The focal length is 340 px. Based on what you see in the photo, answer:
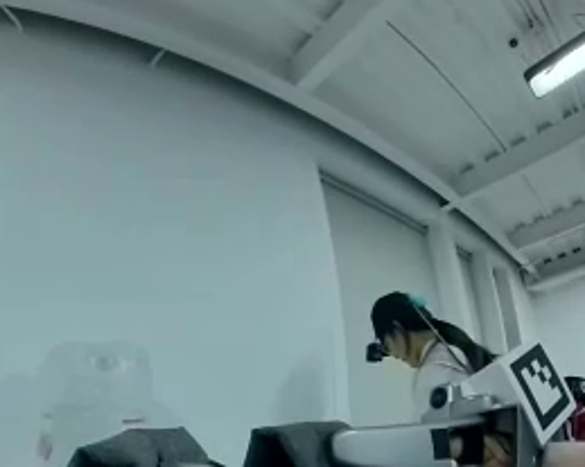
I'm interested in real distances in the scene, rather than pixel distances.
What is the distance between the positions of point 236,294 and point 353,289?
0.98m

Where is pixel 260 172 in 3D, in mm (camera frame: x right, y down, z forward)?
(-139, -287, 1646)

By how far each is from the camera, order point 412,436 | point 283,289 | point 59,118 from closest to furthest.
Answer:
point 412,436 < point 59,118 < point 283,289

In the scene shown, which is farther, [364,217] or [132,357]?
[364,217]

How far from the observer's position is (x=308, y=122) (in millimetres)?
2142

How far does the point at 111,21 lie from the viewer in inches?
47.67

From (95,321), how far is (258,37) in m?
1.57

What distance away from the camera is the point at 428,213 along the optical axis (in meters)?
3.02

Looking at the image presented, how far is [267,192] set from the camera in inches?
63.68

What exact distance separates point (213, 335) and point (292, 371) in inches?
15.17

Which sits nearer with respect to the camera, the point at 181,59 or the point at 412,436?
the point at 412,436

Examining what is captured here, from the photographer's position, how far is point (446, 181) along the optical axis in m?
2.95

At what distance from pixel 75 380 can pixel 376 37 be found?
203.4 centimetres

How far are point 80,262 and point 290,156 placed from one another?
4.151 ft

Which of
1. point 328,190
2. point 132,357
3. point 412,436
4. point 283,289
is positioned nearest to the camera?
point 412,436

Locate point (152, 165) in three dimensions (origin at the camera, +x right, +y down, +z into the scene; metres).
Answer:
(-0.509, -0.275, 1.228)

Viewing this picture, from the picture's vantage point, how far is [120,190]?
3.564 ft

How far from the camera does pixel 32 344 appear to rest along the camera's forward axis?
2.255 ft

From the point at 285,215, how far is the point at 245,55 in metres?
0.81

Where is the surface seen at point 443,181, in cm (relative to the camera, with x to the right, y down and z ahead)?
(121.2, -42.4, 290.2)

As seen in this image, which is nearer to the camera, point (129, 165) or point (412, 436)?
point (412, 436)

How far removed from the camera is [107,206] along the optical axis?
102.5 cm

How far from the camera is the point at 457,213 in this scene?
3.44 metres
